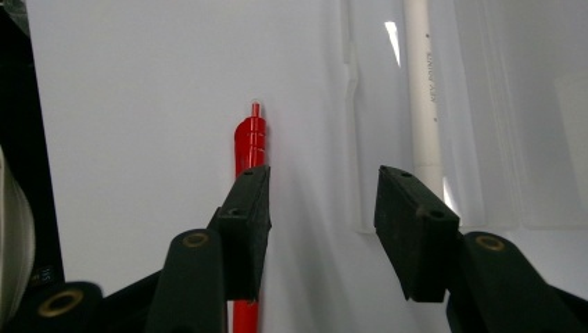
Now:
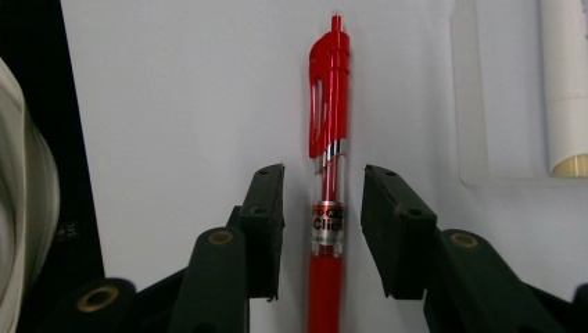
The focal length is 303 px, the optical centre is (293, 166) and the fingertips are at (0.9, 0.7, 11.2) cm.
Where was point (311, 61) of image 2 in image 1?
[235, 141]
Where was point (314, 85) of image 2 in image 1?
[237, 159]
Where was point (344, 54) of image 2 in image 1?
[261, 135]
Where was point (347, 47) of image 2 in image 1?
[263, 130]
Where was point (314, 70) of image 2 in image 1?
[237, 147]
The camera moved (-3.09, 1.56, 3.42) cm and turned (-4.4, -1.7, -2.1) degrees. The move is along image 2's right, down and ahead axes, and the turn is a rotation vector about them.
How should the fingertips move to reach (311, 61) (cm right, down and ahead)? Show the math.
Match in image 1: (235, 141)
Lens distortion: small
Corrected for the turn = (235, 141) rotated by (4.4, 1.7, 2.1) degrees = (245, 116)
Parallax in x = 245 - 311 = -66 px
Pixels from centre = 245 - 293 = -48 px
Depth = (focal length * move right - pixels from centre * move ahead) / parallax = (303 * (-3.09) - (-48) * 3.42) / (-66) = (-936.27 - (-164.16)) / (-66) = -772.11 / (-66) = 11.7 cm
Right of the camera = (x - centre x) * depth / focal length = (311 - 293) * 11.7 / 303 = 0.7 cm
Down from the camera = (y - centre y) * depth / focal length = (61 - 166) * 11.7 / 303 = -4.1 cm
From the fingertips = (right, down, depth) - fingertips = (0.7, -4.1, 11.7) - (0.9, 0.7, 11.2) = (-0.2, -4.8, 0.5) cm
Between the fingers? no
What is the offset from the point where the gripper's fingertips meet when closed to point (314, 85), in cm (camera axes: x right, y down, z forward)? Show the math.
Match in image 1: (237, 159)
Lens distortion: small
Corrected for the turn = (237, 159) rotated by (4.4, 1.7, 2.1) degrees = (247, 134)
Parallax in x = 247 - 314 = -67 px
Pixels from centre = 247 - 293 = -46 px
Depth = (focal length * move right - pixels from centre * move ahead) / parallax = (303 * (-3.09) - (-46) * 3.42) / (-67) = (-936.27 - (-157.32)) / (-67) = -778.95 / (-67) = 11.6 cm
Right of the camera = (x - centre x) * depth / focal length = (314 - 293) * 11.6 / 303 = 0.8 cm
Down from the camera = (y - centre y) * depth / focal length = (85 - 166) * 11.6 / 303 = -3.1 cm
From the fingertips = (right, down, depth) - fingertips = (0.8, -3.1, 11.6) - (0.9, 0.7, 11.2) = (-0.1, -3.8, 0.4) cm
Between the fingers? no
